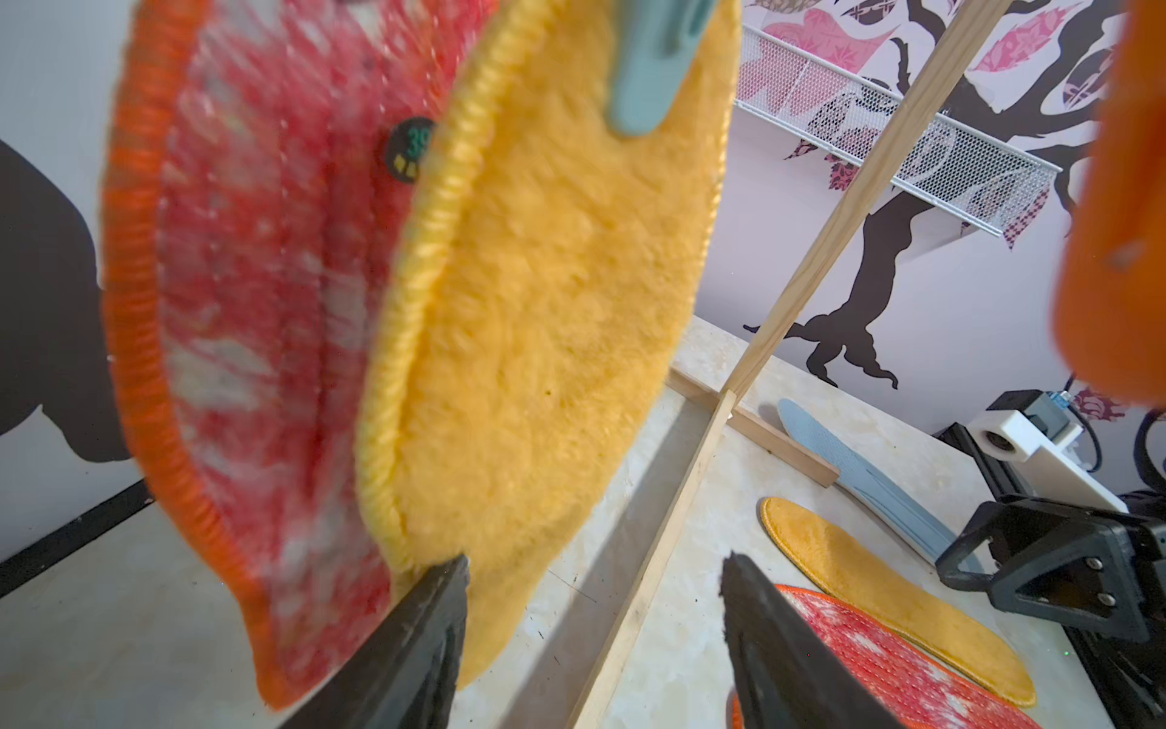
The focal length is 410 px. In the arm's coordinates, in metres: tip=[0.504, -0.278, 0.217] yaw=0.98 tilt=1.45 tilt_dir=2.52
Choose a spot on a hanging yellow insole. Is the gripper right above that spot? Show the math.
Hanging yellow insole: at (554, 316)
Where the gripper would land: below the image
Offset right in the image ≈ -0.019 m
Offset up in the image ≈ 0.029 m
Image right, in the arm's axes = (cos(yaw), sin(yaw)) = (cos(0.98), sin(0.98)) = (0.557, 0.830)
Image up, in the arm's axes = (-sin(yaw), cos(yaw)) = (-0.830, 0.557)
Move = offset right * image right + offset up * image up = -0.019 * (0.557, 0.830) + 0.029 * (-0.830, 0.557) = (-0.035, 0.000) m
Goal = tip + move = (0.504, -0.278) + (-0.035, 0.000) = (0.469, -0.278) m
Distance to move = sqrt((-0.035)^2 + 0.000^2) = 0.035 m
Lined up (within 0.02 m)? 0.035 >= 0.02, so no
